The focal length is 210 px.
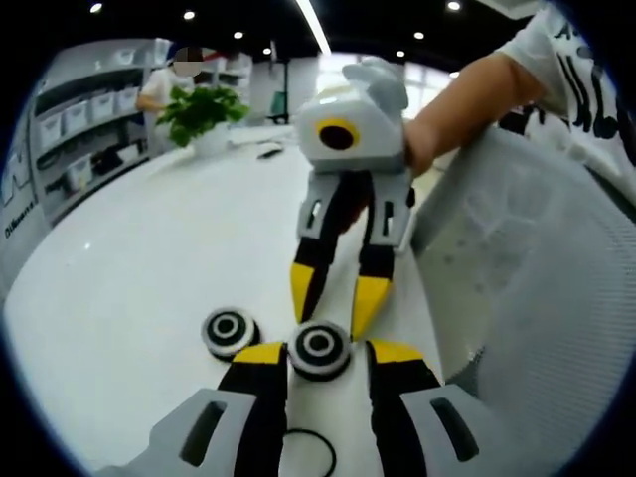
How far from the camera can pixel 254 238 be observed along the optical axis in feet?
0.827

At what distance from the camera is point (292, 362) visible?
4.75 inches

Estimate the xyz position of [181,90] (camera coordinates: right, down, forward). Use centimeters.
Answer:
(-50.7, -54.9, 47.2)

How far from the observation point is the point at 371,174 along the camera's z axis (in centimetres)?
15.6

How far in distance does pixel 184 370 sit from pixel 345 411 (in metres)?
0.120

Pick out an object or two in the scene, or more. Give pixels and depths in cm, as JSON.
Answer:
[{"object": "wheel", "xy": [318, 349], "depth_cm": 12.4}]

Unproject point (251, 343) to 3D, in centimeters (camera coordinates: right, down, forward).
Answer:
(-5.0, 6.9, 13.1)

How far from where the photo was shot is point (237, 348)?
12.1 cm

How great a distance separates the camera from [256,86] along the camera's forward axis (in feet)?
11.510

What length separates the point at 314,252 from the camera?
0.163 metres

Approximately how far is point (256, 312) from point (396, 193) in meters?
0.146

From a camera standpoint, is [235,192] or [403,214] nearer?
[403,214]

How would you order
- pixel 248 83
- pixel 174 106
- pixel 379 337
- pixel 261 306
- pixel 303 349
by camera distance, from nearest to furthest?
pixel 303 349 → pixel 379 337 → pixel 261 306 → pixel 174 106 → pixel 248 83

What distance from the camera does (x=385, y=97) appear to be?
0.357 ft

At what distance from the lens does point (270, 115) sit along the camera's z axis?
1680mm

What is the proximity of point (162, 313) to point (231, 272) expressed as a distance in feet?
0.281

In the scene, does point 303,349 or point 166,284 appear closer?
point 303,349

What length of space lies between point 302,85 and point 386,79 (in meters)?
5.015
